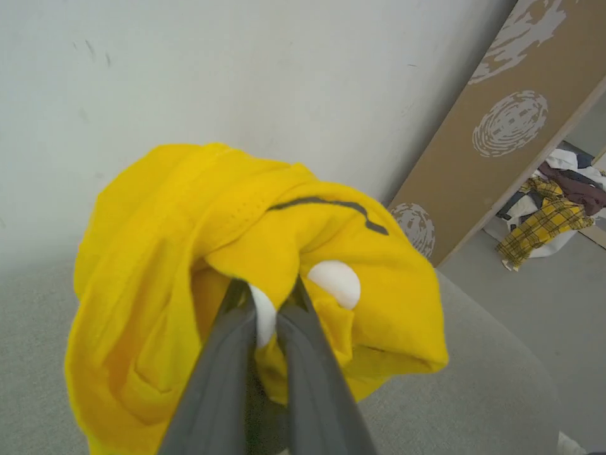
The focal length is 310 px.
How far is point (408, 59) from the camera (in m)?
0.658
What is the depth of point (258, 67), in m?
0.465
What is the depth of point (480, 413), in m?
0.337
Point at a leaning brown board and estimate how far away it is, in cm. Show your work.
Pixel: (513, 126)
Endpoints: (476, 70), (560, 139)
Apparent size = sqrt((560 - 476)**2 + (139 - 70)**2) = 109 px
Actual size ~ 26.0 cm
Distance = focal length * actual size / apparent size = 310 * 26.0 / 109 = 73.9 cm
